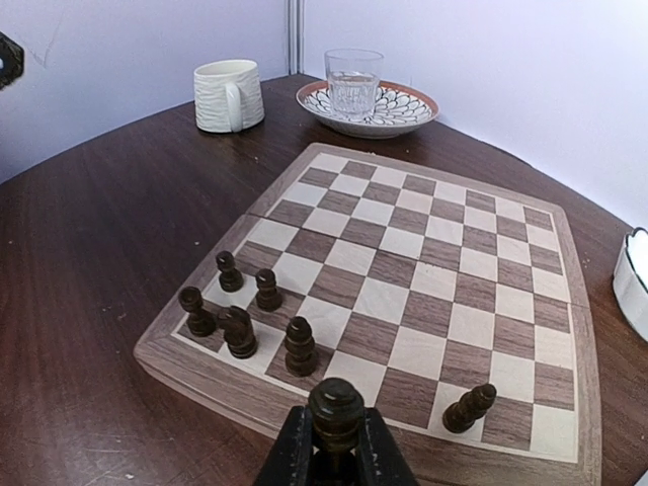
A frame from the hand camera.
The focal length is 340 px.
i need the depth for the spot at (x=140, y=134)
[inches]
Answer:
~18.1 in.
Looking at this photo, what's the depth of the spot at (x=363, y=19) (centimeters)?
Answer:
~54.5 cm.
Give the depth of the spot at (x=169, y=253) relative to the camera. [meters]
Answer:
~0.274 m.
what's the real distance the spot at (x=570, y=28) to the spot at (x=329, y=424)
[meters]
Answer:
~0.509 m.
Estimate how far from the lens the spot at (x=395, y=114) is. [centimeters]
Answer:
~49.2 cm.
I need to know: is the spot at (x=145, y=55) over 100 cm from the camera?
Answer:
Nope.
